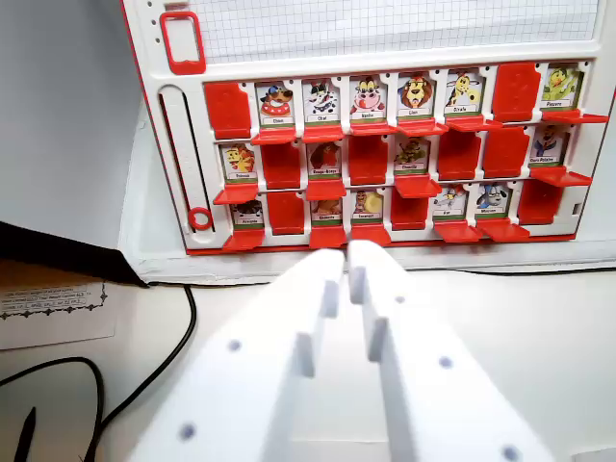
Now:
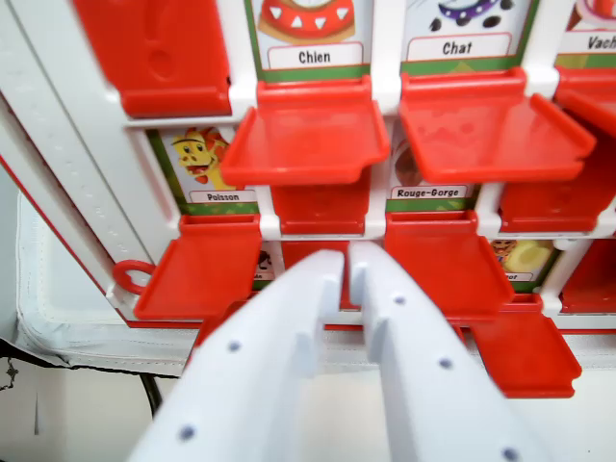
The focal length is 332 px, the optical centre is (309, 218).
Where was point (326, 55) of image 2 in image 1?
[282, 120]
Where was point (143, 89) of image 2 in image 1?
[222, 129]
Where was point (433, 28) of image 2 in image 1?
[313, 112]
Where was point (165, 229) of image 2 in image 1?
[218, 187]
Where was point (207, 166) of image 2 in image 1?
[238, 161]
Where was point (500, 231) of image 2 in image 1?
[351, 184]
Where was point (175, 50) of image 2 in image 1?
[235, 117]
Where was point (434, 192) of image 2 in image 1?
[327, 171]
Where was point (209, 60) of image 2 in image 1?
[245, 120]
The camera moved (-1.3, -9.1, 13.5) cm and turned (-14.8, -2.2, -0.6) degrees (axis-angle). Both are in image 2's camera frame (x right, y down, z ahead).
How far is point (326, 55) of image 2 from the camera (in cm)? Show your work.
Same point in image 1: (282, 120)
Lens distortion: small
With the camera's turn undone = (282, 120) rotated by (14.8, 2.2, 0.6) degrees = (294, 17)
Parallax in y = 17 - 55 = -38 px
Pixels from centre = 17 - 218 = -201 px
Depth = (focal length · move down - pixels from centre · move ahead) / parallax = (332 · (-9.1) - (-201) · 13.5) / (-38) = (-3021.2 - (-2713.5)) / (-38) = -307.7 / (-38) = 8.1 cm
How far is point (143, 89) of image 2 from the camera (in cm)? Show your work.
Same point in image 1: (222, 129)
Lens distortion: small
With the camera's turn undone = (222, 129) rotated by (14.8, 2.2, 0.6) degrees = (228, 28)
Parallax in x = 228 - 143 = 85 px
Pixels from centre = 228 - 309 = -81 px
Depth = (focal length · move right - pixels from centre · move ahead) / parallax = (332 · (-1.3) - (-81) · 13.5) / 85 = (-431.6 - (-1093.5)) / 85 = 661.9 / 85 = 7.8 cm
